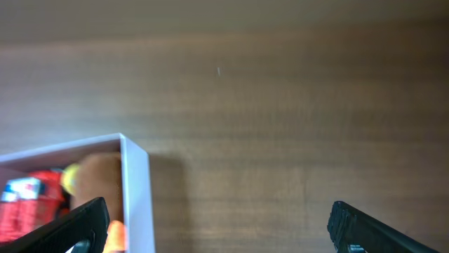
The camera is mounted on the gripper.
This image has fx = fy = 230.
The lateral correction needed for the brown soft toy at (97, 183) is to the left.
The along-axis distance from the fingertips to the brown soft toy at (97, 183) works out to 0.158 metres.
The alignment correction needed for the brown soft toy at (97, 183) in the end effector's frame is 0.160 metres left and 0.114 metres down.
